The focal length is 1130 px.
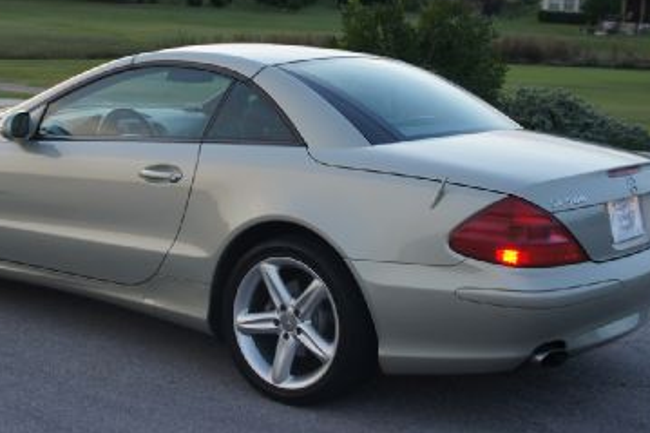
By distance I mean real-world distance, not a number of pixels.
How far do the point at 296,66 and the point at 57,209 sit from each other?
4.45ft

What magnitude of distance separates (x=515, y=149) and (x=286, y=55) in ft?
3.98

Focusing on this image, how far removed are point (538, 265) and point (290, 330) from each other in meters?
1.06

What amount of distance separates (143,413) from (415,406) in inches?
45.0

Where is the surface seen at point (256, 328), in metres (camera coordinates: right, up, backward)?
(-0.29, -0.48, -4.85)

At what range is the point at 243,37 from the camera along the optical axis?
48.1m

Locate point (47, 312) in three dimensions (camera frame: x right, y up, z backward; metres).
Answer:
(-1.47, -0.51, -5.97)

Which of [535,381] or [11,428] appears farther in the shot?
[535,381]

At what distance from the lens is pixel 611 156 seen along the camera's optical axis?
5.05m

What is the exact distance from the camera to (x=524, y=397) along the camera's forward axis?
5070 millimetres

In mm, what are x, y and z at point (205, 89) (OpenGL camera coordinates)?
(-559, 593, -5272)

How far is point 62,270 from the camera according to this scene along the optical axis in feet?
18.0

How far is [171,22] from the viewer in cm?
6452

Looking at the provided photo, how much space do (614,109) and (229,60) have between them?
69.8ft

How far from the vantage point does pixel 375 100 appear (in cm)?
515

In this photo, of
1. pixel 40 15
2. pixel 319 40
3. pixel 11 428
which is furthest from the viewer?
pixel 40 15

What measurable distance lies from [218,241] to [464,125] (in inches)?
51.4

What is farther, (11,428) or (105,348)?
(105,348)

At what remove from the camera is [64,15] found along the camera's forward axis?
6666 cm

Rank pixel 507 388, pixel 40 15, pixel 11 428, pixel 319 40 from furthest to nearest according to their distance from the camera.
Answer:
pixel 40 15, pixel 319 40, pixel 507 388, pixel 11 428

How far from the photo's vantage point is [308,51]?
18.6 ft

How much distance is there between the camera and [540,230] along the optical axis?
4348mm
